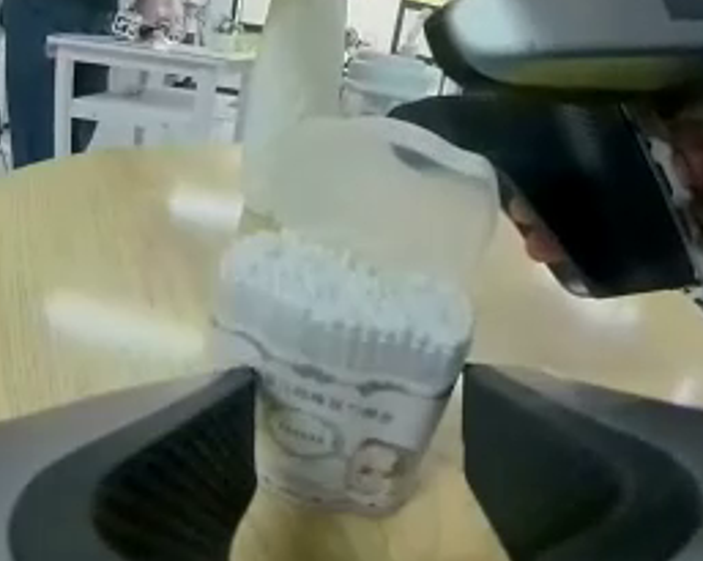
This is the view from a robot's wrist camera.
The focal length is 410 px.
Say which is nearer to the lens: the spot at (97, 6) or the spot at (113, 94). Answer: The spot at (97, 6), by the look of it.
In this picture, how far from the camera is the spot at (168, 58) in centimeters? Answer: 108.5 centimetres from the camera.
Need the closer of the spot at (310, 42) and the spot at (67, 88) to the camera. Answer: Going with the spot at (310, 42).
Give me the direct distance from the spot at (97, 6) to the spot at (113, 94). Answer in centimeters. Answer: The distance is about 34.9 centimetres.
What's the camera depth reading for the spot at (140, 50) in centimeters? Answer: Around 106.9 centimetres.
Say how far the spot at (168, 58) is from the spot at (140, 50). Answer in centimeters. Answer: Best guess: 9.9 centimetres.
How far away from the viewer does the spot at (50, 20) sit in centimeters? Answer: Estimated at 106.2 centimetres.
